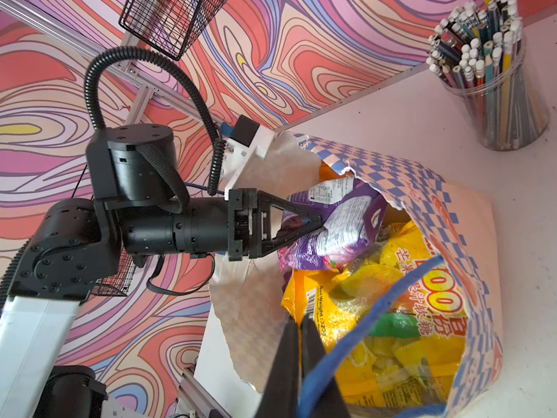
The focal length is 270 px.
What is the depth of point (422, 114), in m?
0.50
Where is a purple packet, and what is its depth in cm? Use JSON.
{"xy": [330, 246], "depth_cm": 28.4}
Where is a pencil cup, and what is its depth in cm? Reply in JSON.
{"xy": [505, 107], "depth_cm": 31.5}
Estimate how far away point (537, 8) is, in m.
0.42
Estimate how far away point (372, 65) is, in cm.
60.2
